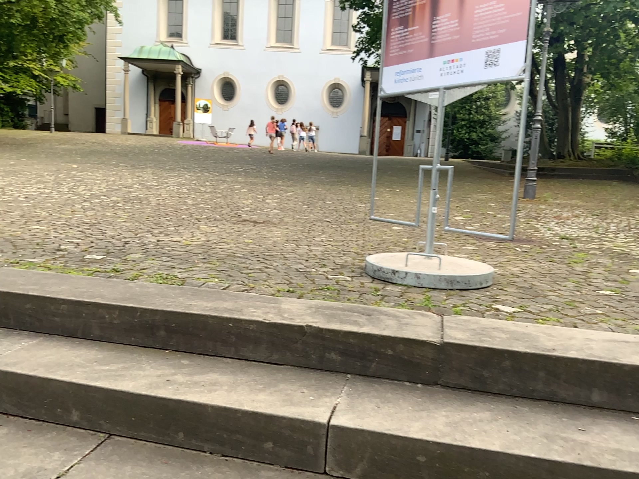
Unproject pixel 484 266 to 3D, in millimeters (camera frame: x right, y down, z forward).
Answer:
(839, 134, 2635)

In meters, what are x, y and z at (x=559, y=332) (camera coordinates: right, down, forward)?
(0.77, 0.29, 1.69)

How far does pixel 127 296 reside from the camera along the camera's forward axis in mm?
1962

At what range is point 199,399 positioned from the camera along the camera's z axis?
4.94 feet

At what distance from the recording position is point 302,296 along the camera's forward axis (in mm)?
2215

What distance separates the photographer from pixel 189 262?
2.90 m

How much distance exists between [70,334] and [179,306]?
1.38ft

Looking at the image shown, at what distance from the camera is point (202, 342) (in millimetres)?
1826

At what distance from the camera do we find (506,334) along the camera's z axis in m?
1.69

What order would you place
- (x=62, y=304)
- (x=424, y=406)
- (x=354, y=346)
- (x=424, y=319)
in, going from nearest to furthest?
(x=424, y=406)
(x=354, y=346)
(x=424, y=319)
(x=62, y=304)

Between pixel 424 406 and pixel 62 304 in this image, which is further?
pixel 62 304

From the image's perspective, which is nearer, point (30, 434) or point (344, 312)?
point (30, 434)

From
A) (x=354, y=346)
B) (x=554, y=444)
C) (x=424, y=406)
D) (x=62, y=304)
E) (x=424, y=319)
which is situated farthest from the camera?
(x=62, y=304)

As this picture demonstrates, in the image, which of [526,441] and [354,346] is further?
[354,346]

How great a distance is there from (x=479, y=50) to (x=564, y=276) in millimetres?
1358

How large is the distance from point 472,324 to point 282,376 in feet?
2.14

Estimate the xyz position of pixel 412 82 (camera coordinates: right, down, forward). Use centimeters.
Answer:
(50, -80, 271)

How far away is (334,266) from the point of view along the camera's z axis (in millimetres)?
2961

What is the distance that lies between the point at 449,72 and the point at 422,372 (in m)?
1.54

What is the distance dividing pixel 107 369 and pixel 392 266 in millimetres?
1378

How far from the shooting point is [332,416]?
1442mm

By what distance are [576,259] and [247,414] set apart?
9.44ft

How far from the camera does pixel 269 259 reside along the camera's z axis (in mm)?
3104
